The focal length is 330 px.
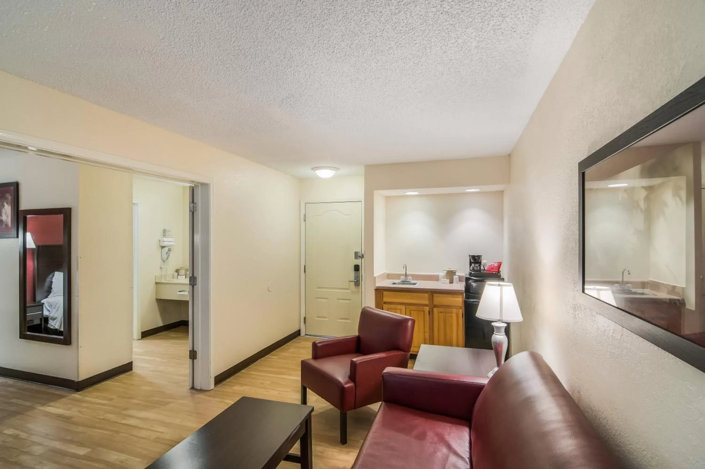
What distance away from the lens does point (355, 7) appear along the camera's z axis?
1329 millimetres

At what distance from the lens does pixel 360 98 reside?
219 centimetres

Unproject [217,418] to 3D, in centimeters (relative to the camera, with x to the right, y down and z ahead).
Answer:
(-79, 108, 194)

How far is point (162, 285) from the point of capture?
17.3 ft

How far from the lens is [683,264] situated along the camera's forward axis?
721 mm

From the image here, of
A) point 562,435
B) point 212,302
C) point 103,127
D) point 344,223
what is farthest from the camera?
point 344,223

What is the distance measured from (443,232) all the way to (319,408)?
106 inches

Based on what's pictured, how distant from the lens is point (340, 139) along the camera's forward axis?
309 centimetres

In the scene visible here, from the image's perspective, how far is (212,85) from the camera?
2014 mm

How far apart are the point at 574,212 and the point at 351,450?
2072 mm

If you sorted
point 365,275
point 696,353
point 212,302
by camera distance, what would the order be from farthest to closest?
point 365,275
point 212,302
point 696,353

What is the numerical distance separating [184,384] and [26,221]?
244 cm

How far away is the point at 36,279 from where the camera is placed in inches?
138

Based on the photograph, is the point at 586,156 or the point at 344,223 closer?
the point at 586,156

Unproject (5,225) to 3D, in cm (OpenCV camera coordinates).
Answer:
(-385, -10, 367)

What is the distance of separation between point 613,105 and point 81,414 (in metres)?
4.07

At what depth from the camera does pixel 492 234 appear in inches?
170

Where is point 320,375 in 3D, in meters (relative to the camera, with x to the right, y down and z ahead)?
(-0.25, 1.11, 2.60)

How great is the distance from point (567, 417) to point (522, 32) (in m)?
1.57

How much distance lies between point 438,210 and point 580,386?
327cm

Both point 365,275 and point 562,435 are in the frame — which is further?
point 365,275

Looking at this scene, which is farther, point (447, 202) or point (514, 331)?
point (447, 202)

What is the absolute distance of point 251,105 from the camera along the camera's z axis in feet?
7.56
